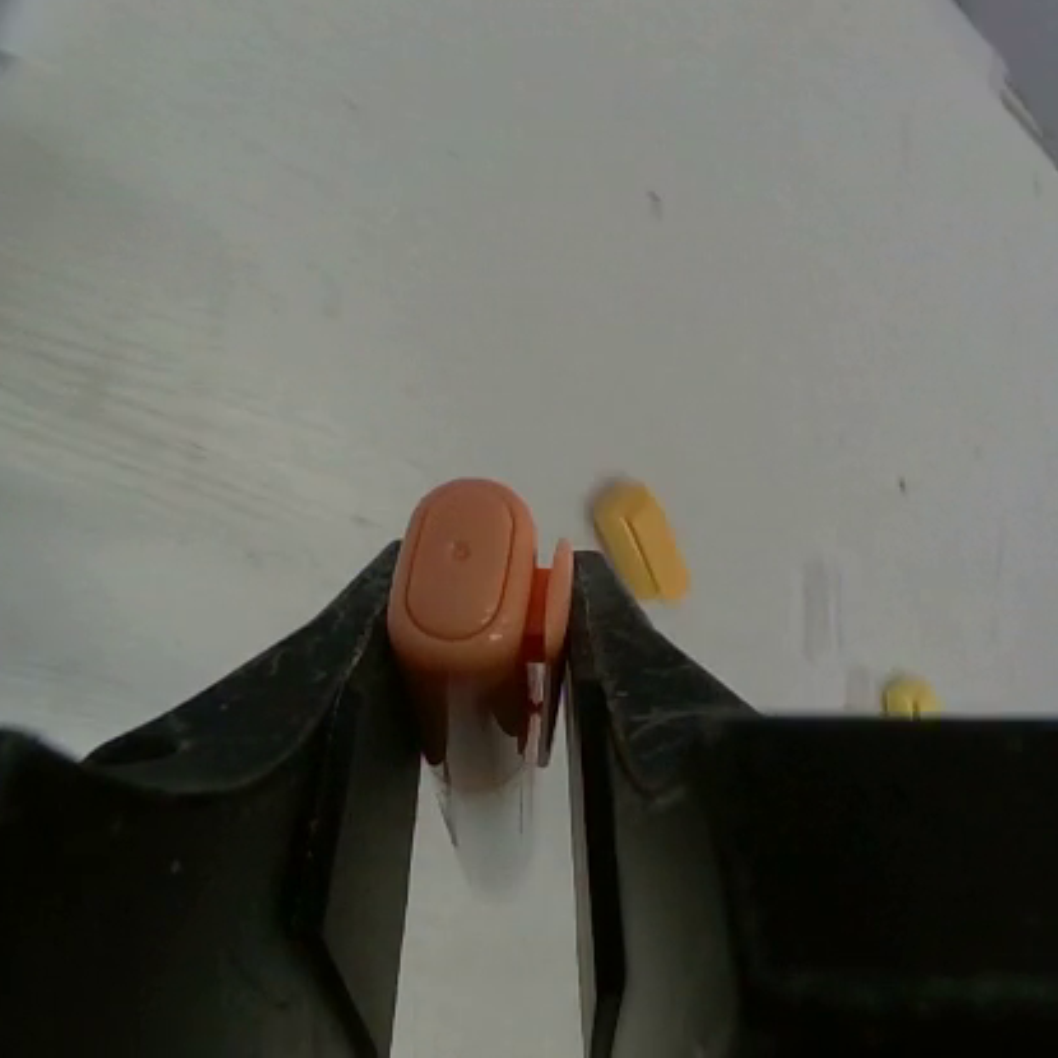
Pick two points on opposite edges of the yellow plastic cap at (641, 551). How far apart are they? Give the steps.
Real size ≈ 4.5 cm
Edge pixels: (613, 481), (661, 602)
Size in the image = √((661 − 613)² + (602 − 481)²) = 130 px
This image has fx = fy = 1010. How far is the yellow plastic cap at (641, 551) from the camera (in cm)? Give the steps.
Depth = focal length × real size / size in the image = 1010 × 4.5 / 130 = 35.0 cm
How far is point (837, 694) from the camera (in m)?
0.459
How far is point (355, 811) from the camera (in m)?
0.086
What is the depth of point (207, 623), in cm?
27.4
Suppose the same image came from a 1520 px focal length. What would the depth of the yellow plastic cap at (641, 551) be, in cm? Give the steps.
Depth = focal length × real size / size in the image = 1520 × 4.5 / 130 = 52.6 cm
